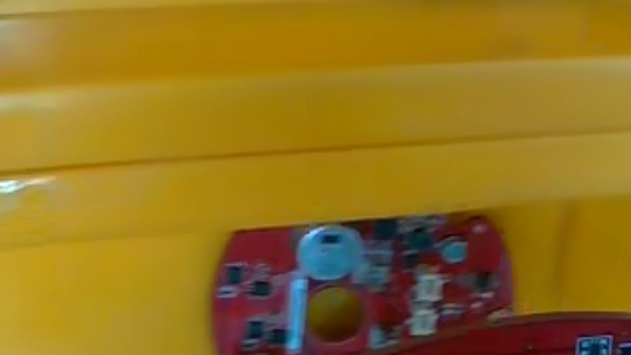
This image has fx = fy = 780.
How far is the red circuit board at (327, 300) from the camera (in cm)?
23.5
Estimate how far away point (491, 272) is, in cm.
23.1
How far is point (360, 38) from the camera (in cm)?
17.0
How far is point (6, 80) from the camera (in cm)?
14.3
